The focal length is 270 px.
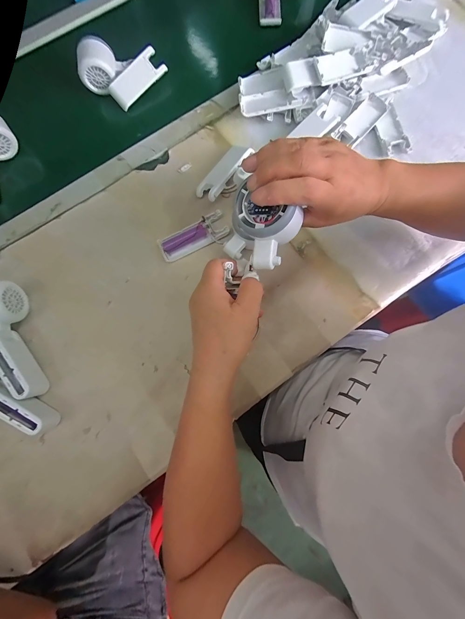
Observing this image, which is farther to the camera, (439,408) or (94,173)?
(94,173)

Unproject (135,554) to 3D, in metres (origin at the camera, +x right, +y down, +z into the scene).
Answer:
(-0.173, 0.437, 0.474)

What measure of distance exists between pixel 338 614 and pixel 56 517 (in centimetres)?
34.3

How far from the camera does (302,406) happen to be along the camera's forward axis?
0.383 metres

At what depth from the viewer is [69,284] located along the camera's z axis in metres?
0.401

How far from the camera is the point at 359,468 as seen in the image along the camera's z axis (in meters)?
0.196

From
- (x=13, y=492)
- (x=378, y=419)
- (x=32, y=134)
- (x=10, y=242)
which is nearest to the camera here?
(x=378, y=419)

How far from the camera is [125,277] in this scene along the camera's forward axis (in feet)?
1.311

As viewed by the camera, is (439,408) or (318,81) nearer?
(439,408)

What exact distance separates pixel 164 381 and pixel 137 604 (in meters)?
0.417

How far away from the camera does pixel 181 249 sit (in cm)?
39.7

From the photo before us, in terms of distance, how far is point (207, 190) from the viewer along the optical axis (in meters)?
0.410

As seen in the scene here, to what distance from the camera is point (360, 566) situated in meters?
0.164

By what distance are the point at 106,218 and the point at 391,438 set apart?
45.4 centimetres

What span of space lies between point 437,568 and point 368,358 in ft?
0.501

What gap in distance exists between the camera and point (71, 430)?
1.161 ft

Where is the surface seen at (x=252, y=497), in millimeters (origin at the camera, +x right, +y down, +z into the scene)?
(71, 674, 952)

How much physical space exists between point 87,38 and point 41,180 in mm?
237

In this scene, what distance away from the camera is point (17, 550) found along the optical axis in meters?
0.329

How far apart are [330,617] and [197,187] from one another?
0.468 m

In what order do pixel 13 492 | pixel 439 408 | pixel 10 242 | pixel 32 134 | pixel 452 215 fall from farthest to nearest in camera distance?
pixel 32 134
pixel 10 242
pixel 13 492
pixel 452 215
pixel 439 408

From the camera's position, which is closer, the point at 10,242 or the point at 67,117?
the point at 10,242

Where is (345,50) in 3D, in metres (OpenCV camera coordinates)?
(0.175, -0.400, 0.410)
